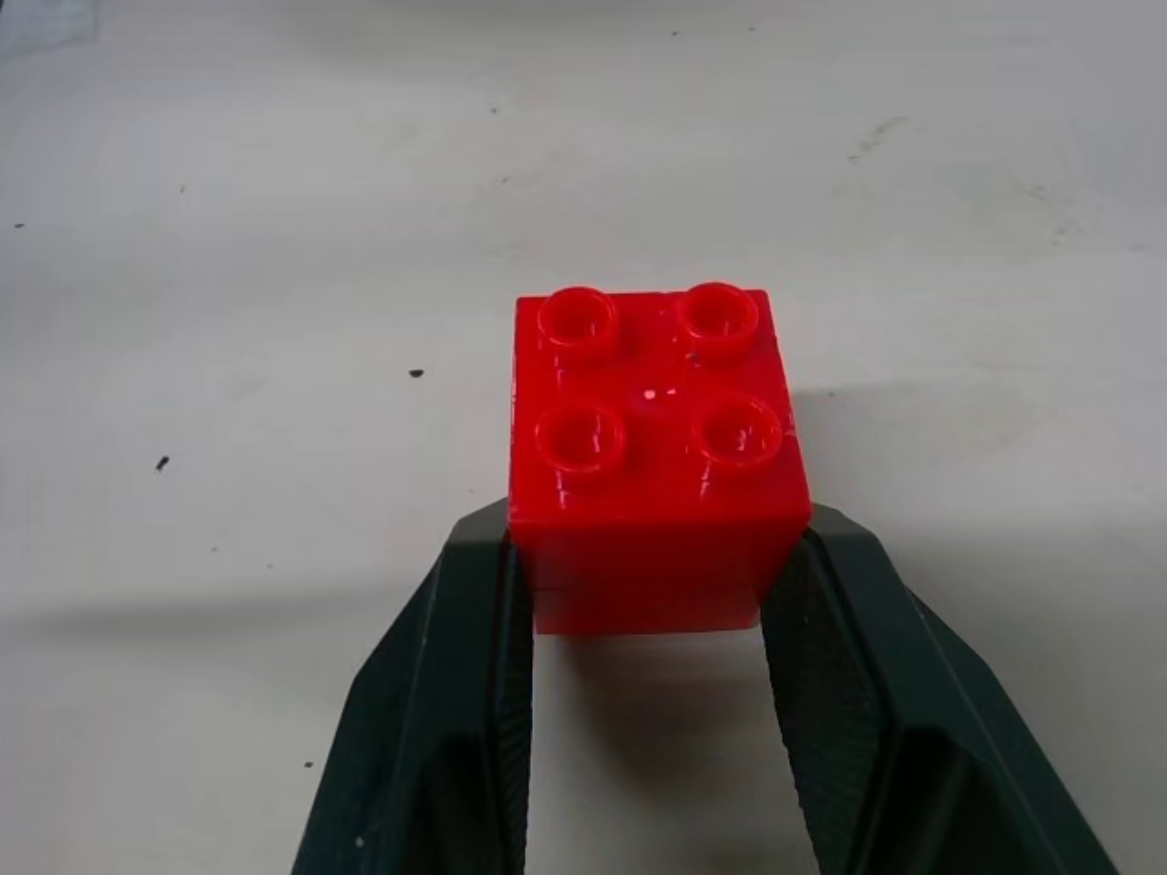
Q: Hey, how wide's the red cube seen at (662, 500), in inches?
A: 1.2 in
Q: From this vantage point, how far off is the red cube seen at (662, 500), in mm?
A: 74 mm
